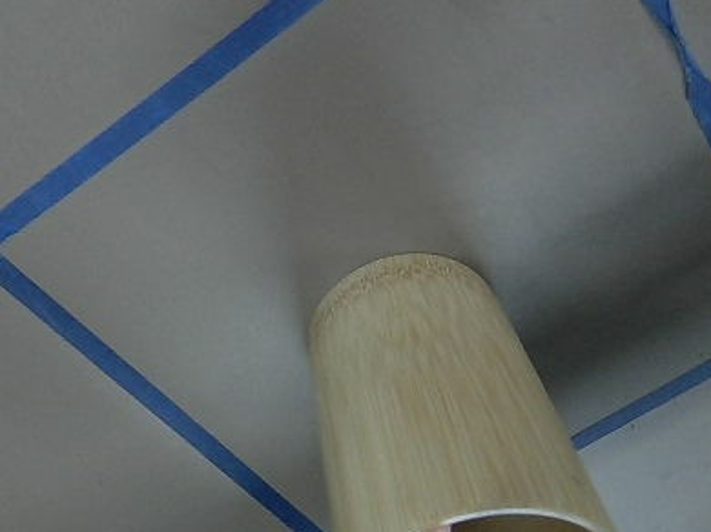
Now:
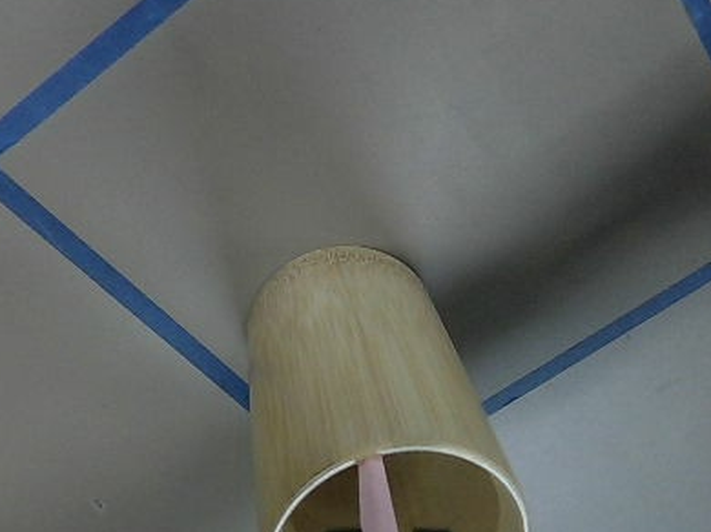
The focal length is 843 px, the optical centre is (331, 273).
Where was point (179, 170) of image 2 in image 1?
[180, 259]
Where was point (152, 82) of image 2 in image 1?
[155, 176]
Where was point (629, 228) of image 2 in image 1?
[634, 322]
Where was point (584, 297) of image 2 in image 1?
[587, 388]
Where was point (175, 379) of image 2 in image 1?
[172, 459]
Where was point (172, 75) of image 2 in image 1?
[175, 169]
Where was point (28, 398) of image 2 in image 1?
[23, 473]
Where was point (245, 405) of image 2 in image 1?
[241, 485]
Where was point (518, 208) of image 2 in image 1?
[521, 301]
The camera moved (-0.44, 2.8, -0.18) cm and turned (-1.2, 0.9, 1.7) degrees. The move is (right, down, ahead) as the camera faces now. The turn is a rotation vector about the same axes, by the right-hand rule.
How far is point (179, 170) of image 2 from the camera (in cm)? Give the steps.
In image 1: (180, 259)
Lens distortion: small
Without the rotation = (180, 259) rotated by (1.2, -0.9, -1.7) degrees = (166, 246)
Disparity in y = 246 - 170 = 76 px
Pixels from centre = 246 - 273 = -27 px
Depth = (focal length * move down - pixels from centre * move ahead) / disparity = (843 * 2.8 - (-27) * (-0.18)) / 76 = (2360.4 - 4.86) / 76 = 2355.54 / 76 = 31.0 cm
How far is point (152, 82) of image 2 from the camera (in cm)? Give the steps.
In image 1: (155, 176)
Lens distortion: small
Without the rotation = (155, 176) rotated by (1.2, -0.9, -1.7) degrees = (138, 163)
Disparity in y = 163 - 82 = 81 px
Pixels from centre = 163 - 273 = -110 px
Depth = (focal length * move down - pixels from centre * move ahead) / disparity = (843 * 2.8 - (-110) * (-0.18)) / 81 = (2360.4 - 19.8) / 81 = 2340.6 / 81 = 28.9 cm
